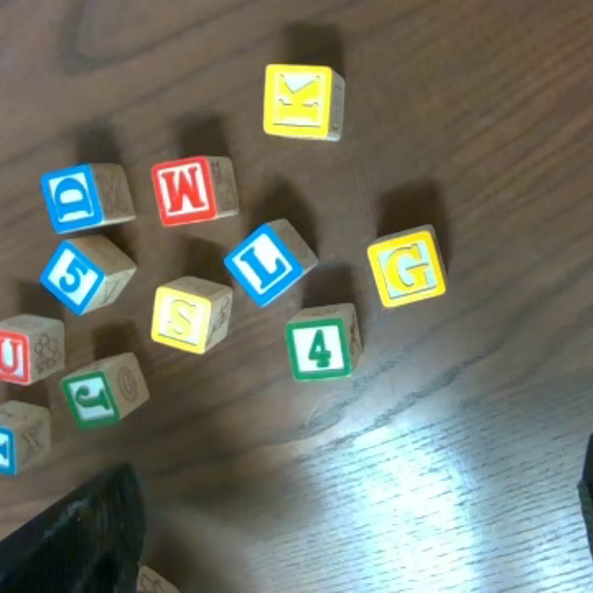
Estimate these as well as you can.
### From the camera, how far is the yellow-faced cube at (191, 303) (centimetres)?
26.8

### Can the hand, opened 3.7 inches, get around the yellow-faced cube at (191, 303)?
Yes

